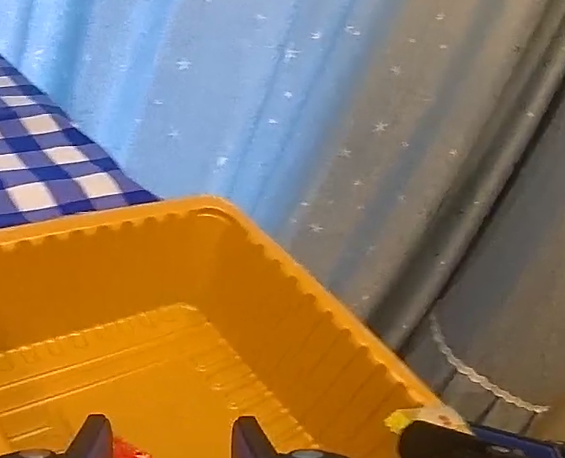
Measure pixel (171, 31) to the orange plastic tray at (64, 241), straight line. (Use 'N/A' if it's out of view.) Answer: I get 55.4 cm.
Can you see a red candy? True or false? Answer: True.
